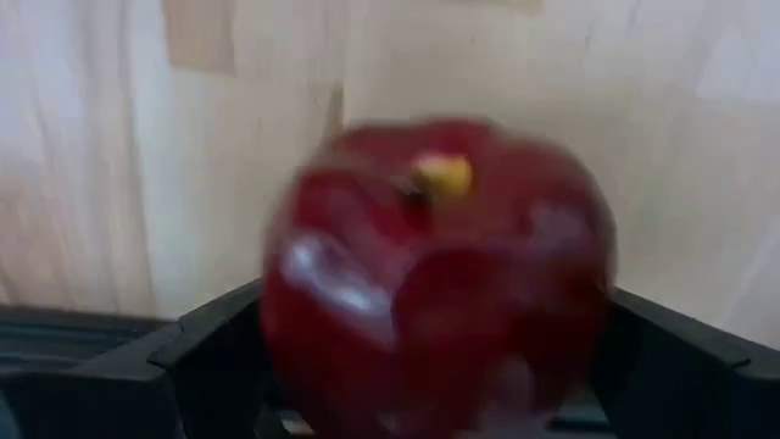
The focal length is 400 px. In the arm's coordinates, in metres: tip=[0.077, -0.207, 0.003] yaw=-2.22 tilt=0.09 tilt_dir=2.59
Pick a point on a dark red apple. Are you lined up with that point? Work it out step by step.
Dark red apple: at (439, 274)
Going straight down, the gripper lands at: (428, 291)
Error right in the image ≈ -0.003 m
Error up in the image ≈ 0.029 m
Image right, in the arm's axes = (cos(yaw), sin(yaw)) = (cos(-2.22), sin(-2.22)) = (-0.605, -0.797)
Image up, in the arm's axes = (-sin(yaw), cos(yaw)) = (0.797, -0.605)
Move = error right * image right + error up * image up = -0.003 * (-0.605, -0.797) + 0.029 * (0.797, -0.605) = (0.025, -0.015) m
Goal = tip + move = (0.077, -0.207) + (0.025, -0.015) = (0.102, -0.222) m
Length of the move = sqrt(0.025^2 + (-0.015)^2) = 0.029 m
Lined up (within 0.02 m)? 0.029 >= 0.02, so no
